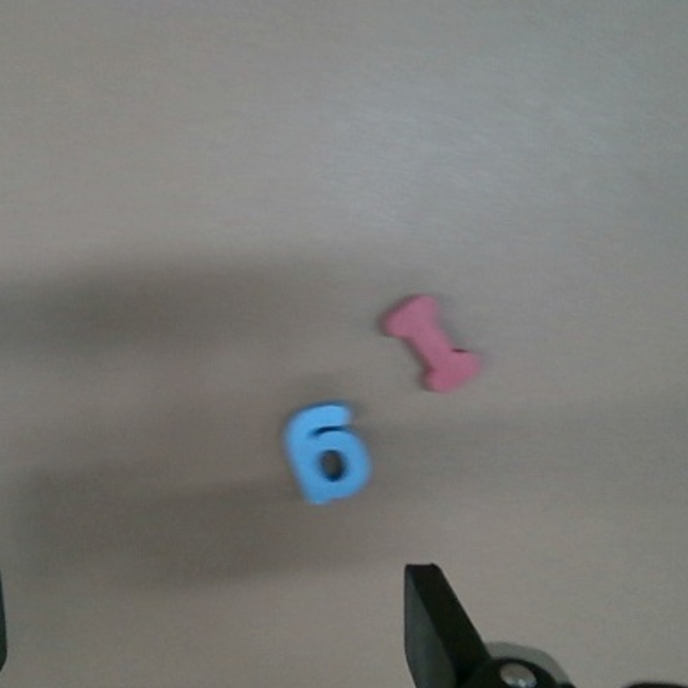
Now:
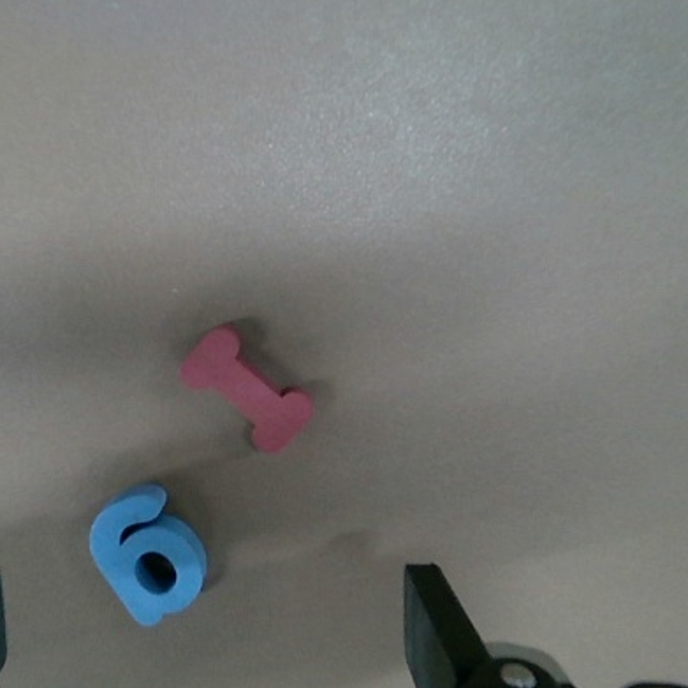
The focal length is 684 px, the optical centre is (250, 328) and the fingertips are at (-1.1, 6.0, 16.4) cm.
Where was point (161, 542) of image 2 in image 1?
[341, 444]
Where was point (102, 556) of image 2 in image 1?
[292, 446]
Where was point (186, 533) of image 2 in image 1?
[360, 441]
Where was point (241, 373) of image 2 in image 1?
[429, 331]
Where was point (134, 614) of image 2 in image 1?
[308, 494]
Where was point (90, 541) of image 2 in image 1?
[285, 433]
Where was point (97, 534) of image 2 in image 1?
[292, 428]
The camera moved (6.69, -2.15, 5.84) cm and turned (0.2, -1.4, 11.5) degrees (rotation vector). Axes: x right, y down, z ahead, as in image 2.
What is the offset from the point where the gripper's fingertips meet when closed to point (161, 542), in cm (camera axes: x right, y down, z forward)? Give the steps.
Match in image 1: (341, 444)
Lens distortion: small
Without the rotation = (341, 444) rotated by (-0.2, 1.4, -11.5) degrees = (380, 425)
Parallax in x = 380 − 161 = 219 px
Pixels from centre = 380 − 250 = 130 px
Depth = (focal length × move right − pixels from centre × move ahead) / parallax = (684 × 6.69 − 130 × 5.84) / 219 = (4575.96 − 759.2) / 219 = 3816.76 / 219 = 17.4 cm
Right of the camera = (x − centre x) × depth / focal length = (161 − 250) × 17.4 / 684 = -2.3 cm
Down from the camera = (y − centre y) × depth / focal length = (542 − 328) × 17.4 / 684 = 5.4 cm
Offset = (right, down, depth) − fingertips = (-2.3, 5.4, 17.4) − (-1.1, 6.0, 16.4) = (-1.2, -0.6, 1.0) cm
Between the fingers? maybe
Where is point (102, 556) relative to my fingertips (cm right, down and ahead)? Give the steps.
Match in image 1: (292, 446)
Lens distortion: small
Without the rotation = (292, 446) rotated by (-0.2, 1.4, -11.5) degrees = (332, 436)
Parallax in x = 332 − 102 = 230 px
Pixels from centre = 332 − 250 = 82 px
Depth = (focal length × move right − pixels from centre × move ahead) / parallax = (684 × 6.69 − 82 × 5.84) / 230 = (4575.96 − 478.88) / 230 = 4097.08 / 230 = 17.8 cm
Right of the camera = (x − centre x) × depth / focal length = (102 − 250) × 17.8 / 684 = -3.9 cm
Down from the camera = (y − centre y) × depth / focal length = (556 − 328) × 17.8 / 684 = 5.9 cm
Offset = (right, down, depth) − fingertips = (-3.9, 5.9, 17.8) − (-1.1, 6.0, 16.4) = (-2.8, -0.1, 1.4) cm
Between the fingers? maybe
